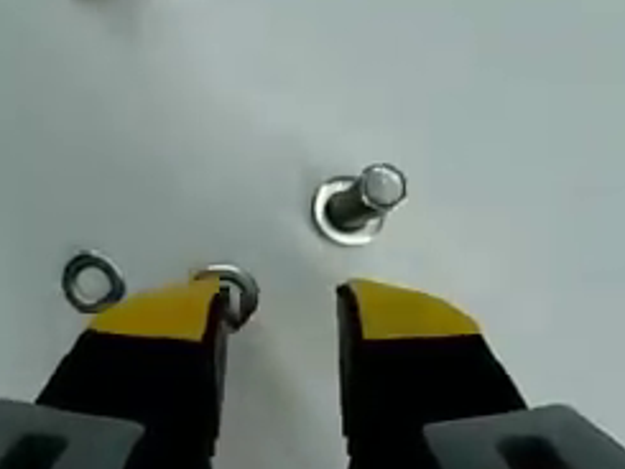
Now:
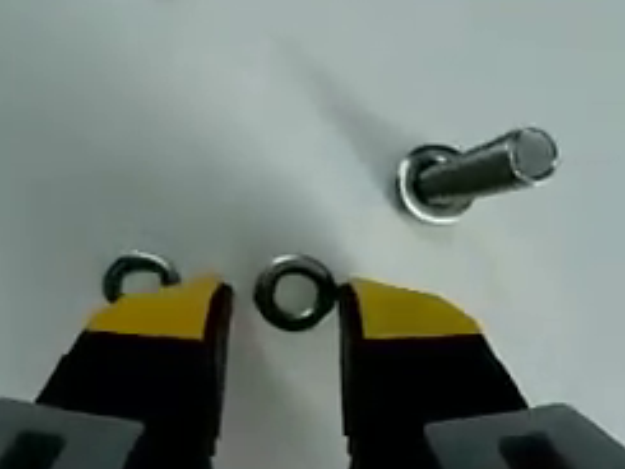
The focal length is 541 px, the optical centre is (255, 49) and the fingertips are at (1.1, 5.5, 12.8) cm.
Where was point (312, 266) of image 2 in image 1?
[242, 276]
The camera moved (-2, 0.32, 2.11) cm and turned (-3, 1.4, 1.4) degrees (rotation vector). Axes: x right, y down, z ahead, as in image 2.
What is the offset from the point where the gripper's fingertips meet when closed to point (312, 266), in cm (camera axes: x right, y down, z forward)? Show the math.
Match in image 1: (242, 276)
Lens distortion: significant, but it mostly cancels in the depth
Without the rotation = (242, 276) rotated by (3, -1.4, -1.4) degrees = (234, 244)
Disparity in x = 234 − 312 = -78 px
Pixels from centre = 234 − 255 = -21 px
Depth = (focal length × move right − pixels from centre × move ahead) / disparity = (541 × (-2) − (-21) × 2.11) / (-78) = (-1082 − (-44.31)) / (-78) = -1037.69 / (-78) = 13.3 cm
Right of the camera ≈ 1.5 cm
Down from the camera ≈ 5.7 cm
From the fingertips = (right, down, depth) − fingertips = (1.5, 5.7, 13.3) − (1.1, 5.5, 12.8) = (0.4, 0.2, 0.5) cm
Is that point where the fingertips would close? maybe
